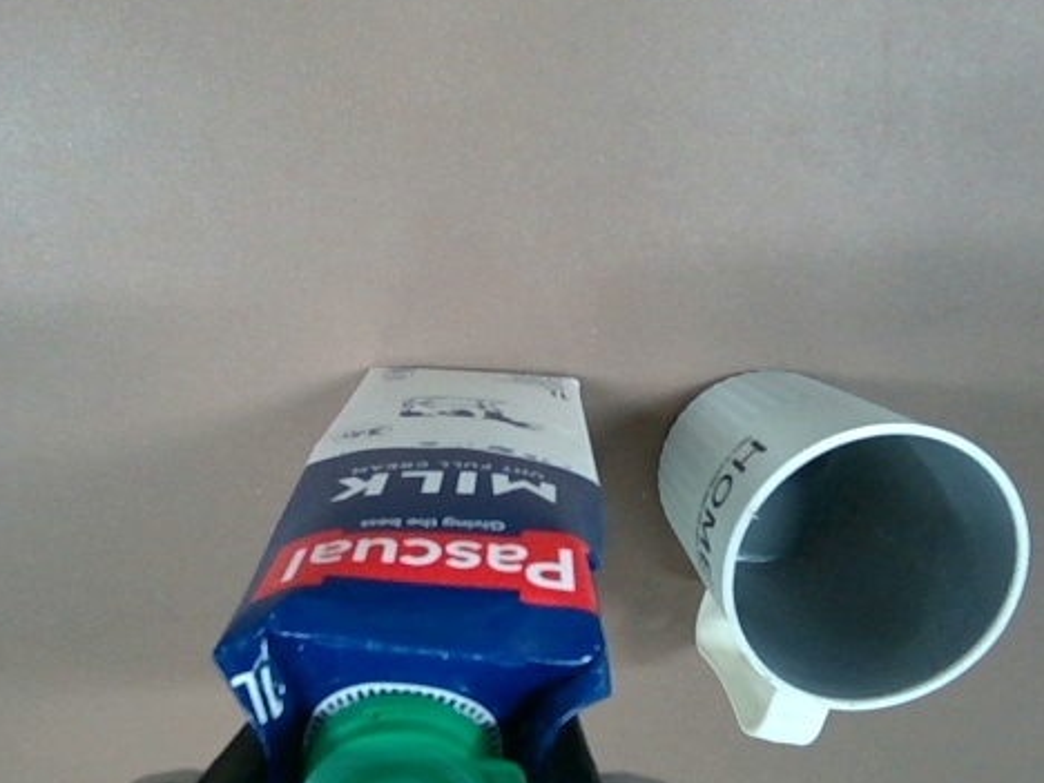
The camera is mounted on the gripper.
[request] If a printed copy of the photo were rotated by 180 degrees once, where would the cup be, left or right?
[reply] left
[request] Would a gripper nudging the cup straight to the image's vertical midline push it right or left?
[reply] left
